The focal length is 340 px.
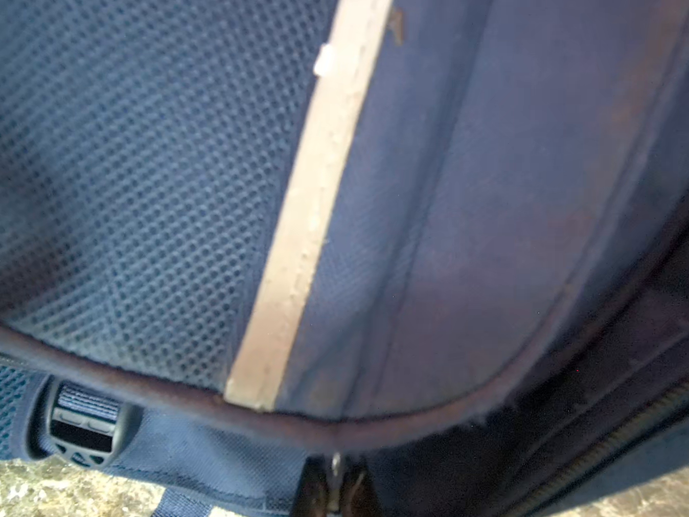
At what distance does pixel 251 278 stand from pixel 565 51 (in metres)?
0.064

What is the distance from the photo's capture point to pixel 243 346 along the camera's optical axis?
0.061 meters

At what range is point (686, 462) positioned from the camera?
11.0 cm

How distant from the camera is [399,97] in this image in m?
0.057

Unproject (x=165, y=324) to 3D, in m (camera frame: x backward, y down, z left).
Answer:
(-0.059, 0.011, 0.032)

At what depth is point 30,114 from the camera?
2.17 inches

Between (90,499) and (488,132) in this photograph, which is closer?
(488,132)

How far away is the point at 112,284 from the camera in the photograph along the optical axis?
58mm

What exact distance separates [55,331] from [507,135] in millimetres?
87

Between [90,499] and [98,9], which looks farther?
[90,499]

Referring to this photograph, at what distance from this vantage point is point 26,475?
6.74 inches

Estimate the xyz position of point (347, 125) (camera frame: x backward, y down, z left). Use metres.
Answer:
(-0.056, -0.020, 0.000)

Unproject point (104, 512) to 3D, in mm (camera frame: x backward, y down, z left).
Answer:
(-163, 120, 122)

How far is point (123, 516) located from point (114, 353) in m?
0.162

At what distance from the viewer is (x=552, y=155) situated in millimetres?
65

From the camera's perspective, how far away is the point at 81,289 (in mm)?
59

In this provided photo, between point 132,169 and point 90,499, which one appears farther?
point 90,499

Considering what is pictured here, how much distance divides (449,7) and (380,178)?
27 mm

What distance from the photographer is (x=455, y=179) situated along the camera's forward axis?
0.065 m

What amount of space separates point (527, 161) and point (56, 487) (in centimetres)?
24.7

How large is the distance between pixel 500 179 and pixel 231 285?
0.170 ft
